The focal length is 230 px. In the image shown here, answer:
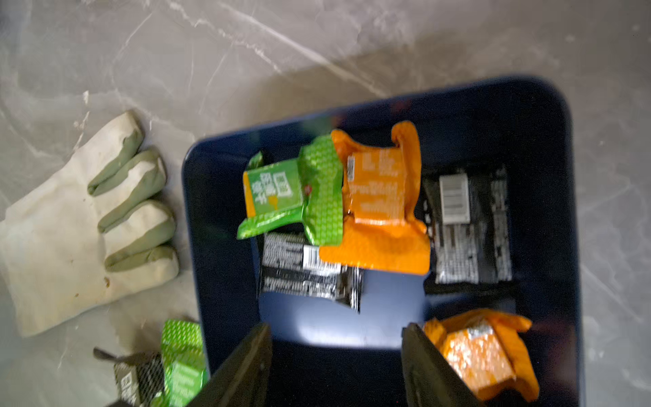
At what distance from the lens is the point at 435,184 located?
0.463ft

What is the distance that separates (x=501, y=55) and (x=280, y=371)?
0.875ft

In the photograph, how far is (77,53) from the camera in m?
0.23

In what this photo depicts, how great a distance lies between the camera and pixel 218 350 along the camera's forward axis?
150 millimetres

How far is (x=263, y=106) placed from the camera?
0.18m

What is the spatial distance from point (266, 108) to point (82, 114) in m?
0.20

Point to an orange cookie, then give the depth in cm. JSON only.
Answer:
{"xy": [482, 352], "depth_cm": 13.2}

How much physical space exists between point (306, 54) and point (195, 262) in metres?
0.15

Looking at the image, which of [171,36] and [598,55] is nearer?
[598,55]

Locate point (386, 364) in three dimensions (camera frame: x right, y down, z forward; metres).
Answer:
(0.042, 0.110, 0.169)

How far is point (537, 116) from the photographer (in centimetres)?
10.2

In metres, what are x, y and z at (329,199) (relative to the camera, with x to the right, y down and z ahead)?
(0.000, -0.003, 0.156)

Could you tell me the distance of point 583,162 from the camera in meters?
0.13

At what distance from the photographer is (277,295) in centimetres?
18.9

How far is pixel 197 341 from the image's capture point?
0.21m

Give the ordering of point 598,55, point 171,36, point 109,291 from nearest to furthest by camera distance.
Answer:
point 598,55, point 171,36, point 109,291

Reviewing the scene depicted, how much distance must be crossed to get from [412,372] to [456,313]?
0.348 ft

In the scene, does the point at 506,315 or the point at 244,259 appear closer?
the point at 506,315
